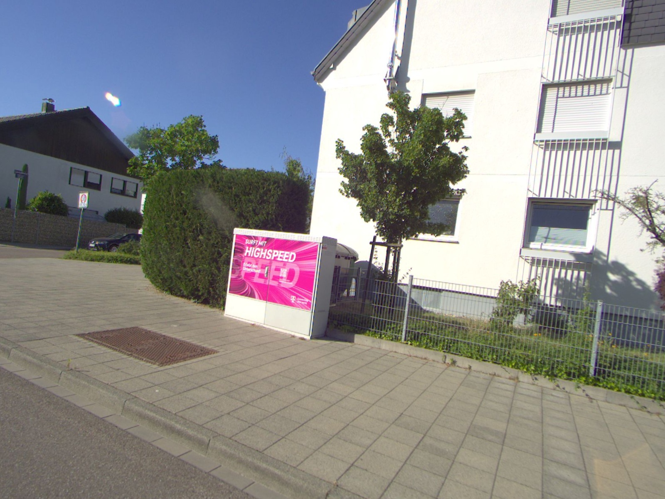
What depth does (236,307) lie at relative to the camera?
24.8ft

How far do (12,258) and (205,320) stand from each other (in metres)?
12.9

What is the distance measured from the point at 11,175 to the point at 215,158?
1749 centimetres

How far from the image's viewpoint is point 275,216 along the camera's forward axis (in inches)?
296

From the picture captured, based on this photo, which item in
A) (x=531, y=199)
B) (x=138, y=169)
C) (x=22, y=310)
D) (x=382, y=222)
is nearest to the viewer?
(x=22, y=310)

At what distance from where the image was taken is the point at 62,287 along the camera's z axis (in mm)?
8797

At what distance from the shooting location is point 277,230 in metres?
7.66

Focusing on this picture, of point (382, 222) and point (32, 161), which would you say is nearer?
point (382, 222)

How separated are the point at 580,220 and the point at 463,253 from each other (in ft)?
18.7

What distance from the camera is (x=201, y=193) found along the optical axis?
833 cm

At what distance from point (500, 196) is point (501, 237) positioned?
1019 mm

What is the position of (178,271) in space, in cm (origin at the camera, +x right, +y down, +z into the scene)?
(-327, 45, 850)

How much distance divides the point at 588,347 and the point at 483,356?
4.58 ft

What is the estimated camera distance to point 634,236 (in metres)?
9.75

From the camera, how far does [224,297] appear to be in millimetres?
8021

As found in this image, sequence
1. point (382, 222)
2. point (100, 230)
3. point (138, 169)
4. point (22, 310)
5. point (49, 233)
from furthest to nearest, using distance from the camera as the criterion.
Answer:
point (100, 230) > point (49, 233) > point (138, 169) > point (382, 222) > point (22, 310)

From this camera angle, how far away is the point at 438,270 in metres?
11.6

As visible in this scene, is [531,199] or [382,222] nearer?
[382,222]

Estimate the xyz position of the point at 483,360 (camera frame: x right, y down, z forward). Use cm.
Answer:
(219, 157, 609)

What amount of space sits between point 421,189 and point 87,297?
691 cm

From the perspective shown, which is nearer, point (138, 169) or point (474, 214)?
point (474, 214)

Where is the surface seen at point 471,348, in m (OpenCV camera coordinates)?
(2.10, 1.44, 6.29)

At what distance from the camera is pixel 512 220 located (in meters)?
10.9
